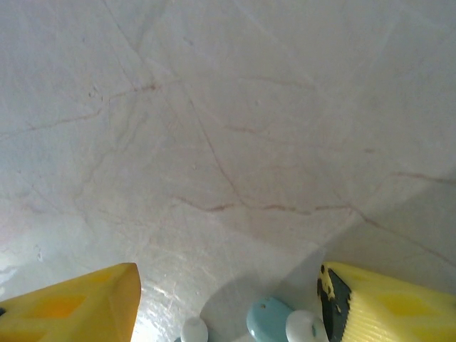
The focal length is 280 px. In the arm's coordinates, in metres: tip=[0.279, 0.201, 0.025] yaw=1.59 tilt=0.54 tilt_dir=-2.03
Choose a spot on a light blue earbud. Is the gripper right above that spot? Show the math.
Light blue earbud: pixel (268, 318)
Spot straight below the gripper: (248, 256)
Offset right in the picture: about 0.012 m
Offset up in the picture: about -0.018 m
Picture right, in the arm's axes = (cos(yaw), sin(yaw)) = (cos(1.59), sin(1.59)) = (-0.019, 1.000)
Picture up, in the arm's axes = (-sin(yaw), cos(yaw)) = (-1.000, -0.019)
Move = offset right * picture right + offset up * picture up = 0.012 * (-0.019, 1.000) + (-0.018) * (-1.000, -0.019) = (0.018, 0.012) m
New position = tip + move = (0.279, 0.201) + (0.018, 0.012) = (0.297, 0.213) m
Length of the move = sqrt(0.018^2 + 0.012^2) = 0.022 m
Lined up (within 0.02 m)? 0.022 >= 0.02, so no
